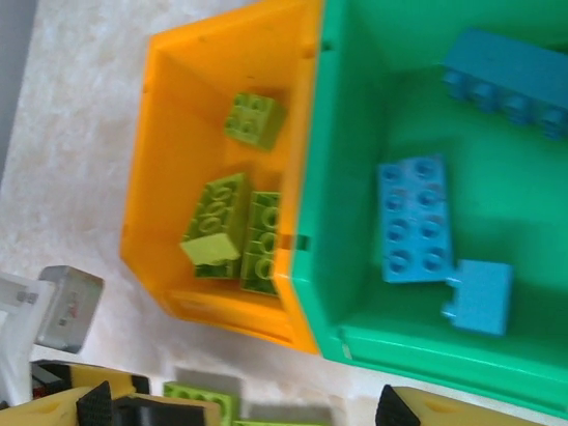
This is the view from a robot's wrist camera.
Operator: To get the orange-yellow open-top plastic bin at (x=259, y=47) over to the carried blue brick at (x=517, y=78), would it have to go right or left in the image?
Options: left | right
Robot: right
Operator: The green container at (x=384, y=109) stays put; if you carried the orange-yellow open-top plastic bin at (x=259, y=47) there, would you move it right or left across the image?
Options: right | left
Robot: right
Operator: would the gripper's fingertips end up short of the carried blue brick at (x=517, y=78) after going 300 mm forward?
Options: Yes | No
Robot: No
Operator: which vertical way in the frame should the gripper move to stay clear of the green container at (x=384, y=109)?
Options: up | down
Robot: down
